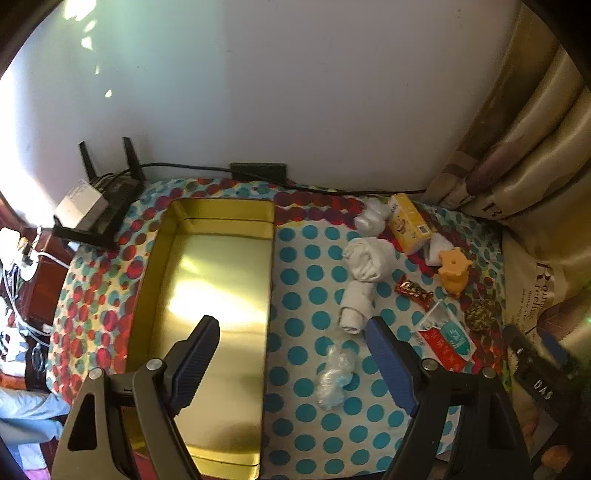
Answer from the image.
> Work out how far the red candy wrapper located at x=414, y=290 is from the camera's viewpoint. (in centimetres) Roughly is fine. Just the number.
28
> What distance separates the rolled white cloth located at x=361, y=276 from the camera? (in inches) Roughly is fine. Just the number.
11
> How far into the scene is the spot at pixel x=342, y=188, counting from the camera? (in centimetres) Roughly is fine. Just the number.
40
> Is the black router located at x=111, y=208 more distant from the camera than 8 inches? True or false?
True.
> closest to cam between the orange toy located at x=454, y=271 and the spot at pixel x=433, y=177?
orange toy located at x=454, y=271
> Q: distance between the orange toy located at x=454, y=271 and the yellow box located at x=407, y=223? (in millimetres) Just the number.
99
